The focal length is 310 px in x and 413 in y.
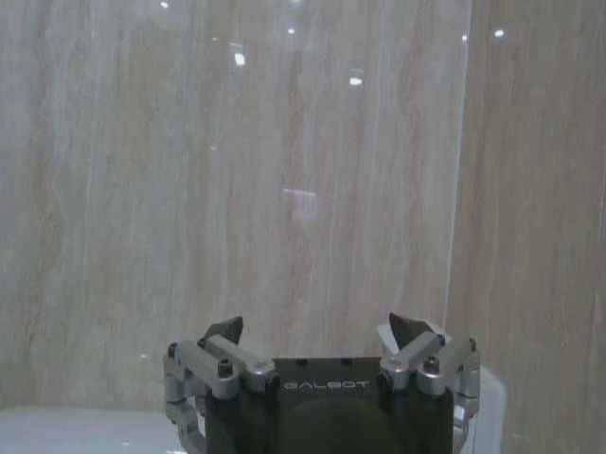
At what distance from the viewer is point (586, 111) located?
36.4cm

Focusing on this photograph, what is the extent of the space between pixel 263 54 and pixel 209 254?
26.8cm

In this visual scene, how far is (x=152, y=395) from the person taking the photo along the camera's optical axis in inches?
18.58

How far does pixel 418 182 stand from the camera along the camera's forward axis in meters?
0.524

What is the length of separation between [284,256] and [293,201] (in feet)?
0.227

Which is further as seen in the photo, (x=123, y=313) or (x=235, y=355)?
(x=123, y=313)

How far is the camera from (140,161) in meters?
0.489

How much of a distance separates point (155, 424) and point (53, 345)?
20.3 centimetres

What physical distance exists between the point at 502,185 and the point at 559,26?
0.174 metres

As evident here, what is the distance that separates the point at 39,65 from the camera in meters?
0.480

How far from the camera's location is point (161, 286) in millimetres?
482

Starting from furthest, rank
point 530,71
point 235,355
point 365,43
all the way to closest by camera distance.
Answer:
1. point 365,43
2. point 530,71
3. point 235,355

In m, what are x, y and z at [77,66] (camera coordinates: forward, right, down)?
(0.486, -0.369, -0.198)

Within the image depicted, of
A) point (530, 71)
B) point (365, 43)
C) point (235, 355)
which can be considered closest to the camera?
point (235, 355)

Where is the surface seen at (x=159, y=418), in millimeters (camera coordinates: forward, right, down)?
(421, -204, 196)

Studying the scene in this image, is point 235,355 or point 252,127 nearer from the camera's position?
point 235,355

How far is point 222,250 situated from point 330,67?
0.296 meters

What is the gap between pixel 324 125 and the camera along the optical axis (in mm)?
517

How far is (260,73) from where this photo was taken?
513 mm

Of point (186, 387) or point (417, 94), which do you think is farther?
point (417, 94)

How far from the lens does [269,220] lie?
501 mm

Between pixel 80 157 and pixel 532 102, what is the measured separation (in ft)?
2.286

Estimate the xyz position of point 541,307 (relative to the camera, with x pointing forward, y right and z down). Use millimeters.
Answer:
(401, 313, 77)
